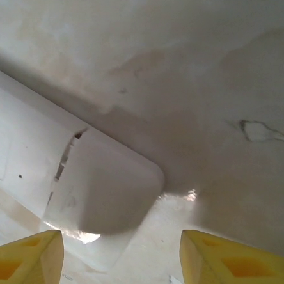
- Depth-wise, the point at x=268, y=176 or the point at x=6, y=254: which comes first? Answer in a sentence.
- Looking at the point at x=268, y=176 and the point at x=6, y=254, the camera sits closer to the point at x=6, y=254.
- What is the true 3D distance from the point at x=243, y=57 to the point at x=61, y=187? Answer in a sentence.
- distance from the point at x=243, y=57 to the point at x=61, y=187 is roughly 8.2 centimetres
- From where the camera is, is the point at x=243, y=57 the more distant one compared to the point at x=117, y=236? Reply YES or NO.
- NO
